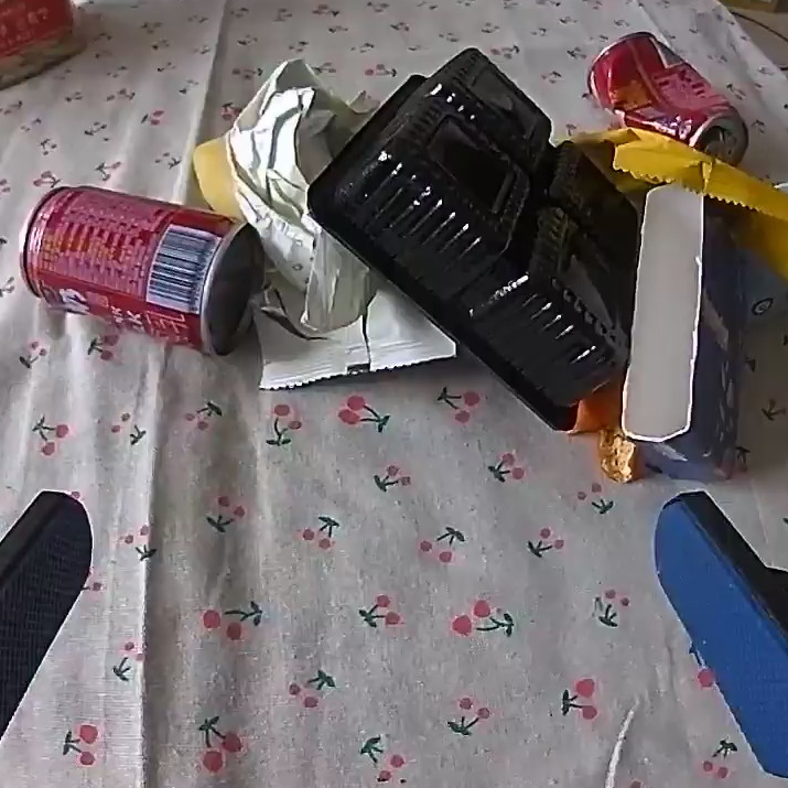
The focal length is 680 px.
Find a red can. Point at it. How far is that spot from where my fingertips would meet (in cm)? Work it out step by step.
Where the fingertips would meet: at (376, 481), depth ≈ 13.1 cm
Red can: at (143, 265), depth ≈ 22.4 cm
Ahead = object depth - fingertip depth = 22.4 - 13.1 = 9.3 cm
Right of the fingertips ≈ -8.0 cm
Down from the fingertips ≈ -4.9 cm
Total distance = √(ahead² + right² + down²) = √(9.3² + (-8.0)² + (-4.9)²) = 13.2 cm
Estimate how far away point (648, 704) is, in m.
0.173
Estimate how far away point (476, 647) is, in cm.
19.0
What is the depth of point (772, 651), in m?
0.066
